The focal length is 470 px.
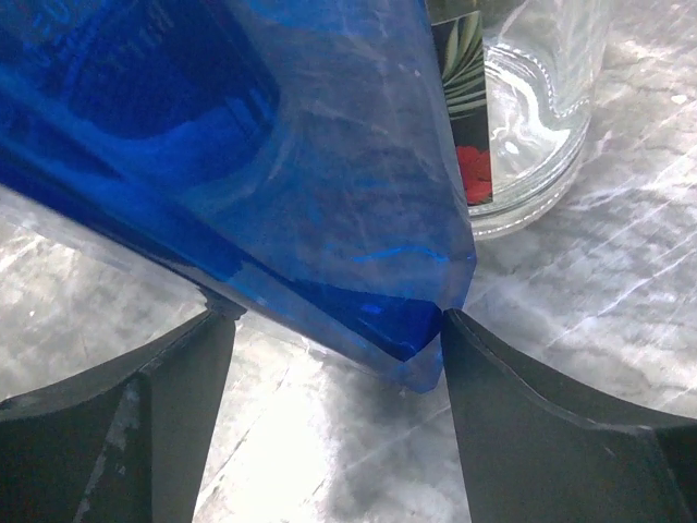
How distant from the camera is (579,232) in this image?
0.584 ft

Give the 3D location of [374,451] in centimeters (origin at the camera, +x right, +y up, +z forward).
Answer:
(1.0, -7.1, 17.5)

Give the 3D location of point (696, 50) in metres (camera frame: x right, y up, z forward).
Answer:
(0.141, 0.085, 0.187)

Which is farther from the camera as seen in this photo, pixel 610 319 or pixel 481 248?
pixel 481 248

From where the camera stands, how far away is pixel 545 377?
8.9 centimetres

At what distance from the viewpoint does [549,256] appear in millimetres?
179

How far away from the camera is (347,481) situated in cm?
17.5

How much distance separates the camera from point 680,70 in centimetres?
18.7

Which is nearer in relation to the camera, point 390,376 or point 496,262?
point 390,376

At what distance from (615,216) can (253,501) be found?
0.580 ft

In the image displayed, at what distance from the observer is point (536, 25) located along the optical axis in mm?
196

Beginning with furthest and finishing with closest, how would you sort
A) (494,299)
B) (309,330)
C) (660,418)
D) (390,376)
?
(494,299), (390,376), (309,330), (660,418)

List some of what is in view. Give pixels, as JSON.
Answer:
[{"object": "blue square bottle", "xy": [211, 143]}]

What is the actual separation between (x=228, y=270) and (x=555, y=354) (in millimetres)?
130

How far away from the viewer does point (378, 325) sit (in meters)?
0.125

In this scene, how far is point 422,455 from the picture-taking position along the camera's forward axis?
16.9cm

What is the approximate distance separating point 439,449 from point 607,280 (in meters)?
0.086

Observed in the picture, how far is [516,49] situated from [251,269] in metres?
0.166
